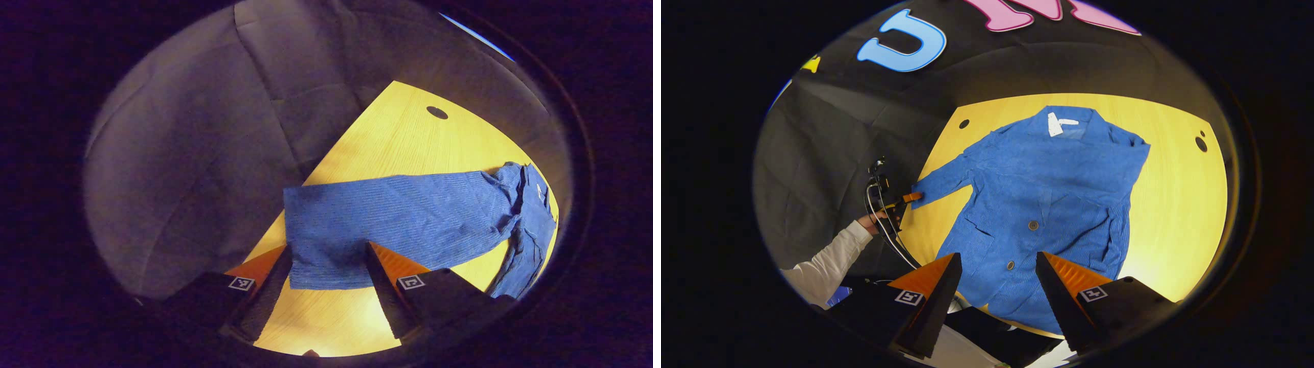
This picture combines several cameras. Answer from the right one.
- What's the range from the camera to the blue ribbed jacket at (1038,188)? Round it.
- 15 inches
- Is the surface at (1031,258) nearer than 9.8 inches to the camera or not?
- no
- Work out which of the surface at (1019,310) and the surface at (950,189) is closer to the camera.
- the surface at (1019,310)
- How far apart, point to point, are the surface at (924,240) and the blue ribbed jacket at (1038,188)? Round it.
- 18 inches
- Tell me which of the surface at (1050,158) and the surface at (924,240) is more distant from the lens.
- the surface at (924,240)
